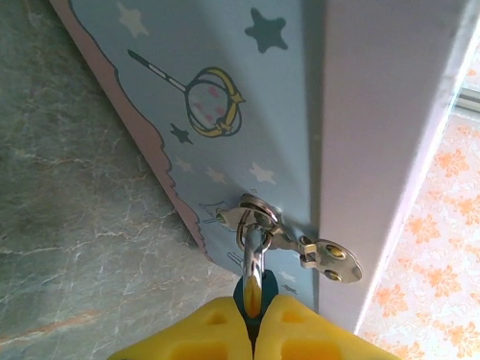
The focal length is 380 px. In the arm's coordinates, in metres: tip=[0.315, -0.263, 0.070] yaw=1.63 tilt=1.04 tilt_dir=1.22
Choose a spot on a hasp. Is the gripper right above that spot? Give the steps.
Hasp: at (331, 260)
Going straight down, the gripper lands at: (93, 223)
Gap right in the picture: about 0.024 m
Gap up in the picture: about 0.004 m
Picture right, in the arm's axes = (cos(yaw), sin(yaw)) = (cos(1.63), sin(1.63)) = (-0.059, 0.998)
Picture up, in the arm's axes = (-sin(yaw), cos(yaw)) = (-0.998, -0.059)
Move = gap right * picture right + gap up * picture up = 0.024 * (-0.059, 0.998) + 0.004 * (-0.998, -0.059) = (-0.005, 0.024) m
New position = tip + move = (0.315, -0.263) + (-0.005, 0.024) = (0.310, -0.239) m
Distance to move = sqrt((-0.005)^2 + 0.024^2) = 0.025 m
Lined up (within 0.02 m)? 0.025 >= 0.02, so no
